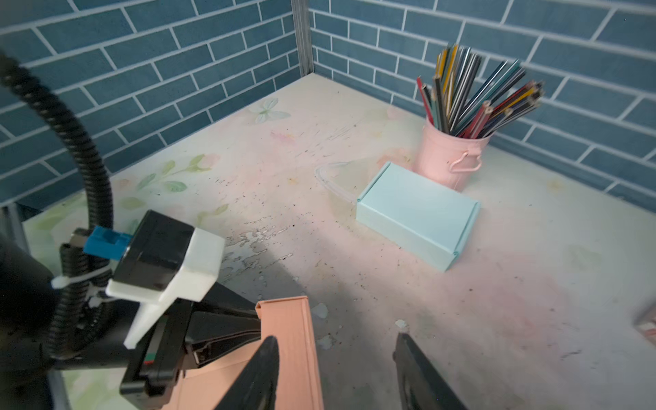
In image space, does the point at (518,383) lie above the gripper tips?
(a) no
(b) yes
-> a
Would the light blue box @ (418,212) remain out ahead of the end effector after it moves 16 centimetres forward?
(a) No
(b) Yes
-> b
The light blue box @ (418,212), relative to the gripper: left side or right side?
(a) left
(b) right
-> b
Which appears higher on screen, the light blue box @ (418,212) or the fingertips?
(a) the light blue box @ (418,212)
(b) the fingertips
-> a
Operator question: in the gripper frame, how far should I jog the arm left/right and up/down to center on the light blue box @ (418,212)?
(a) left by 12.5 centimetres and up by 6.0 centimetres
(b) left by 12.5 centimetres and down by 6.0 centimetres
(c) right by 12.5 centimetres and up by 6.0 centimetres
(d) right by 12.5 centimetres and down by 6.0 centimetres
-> d
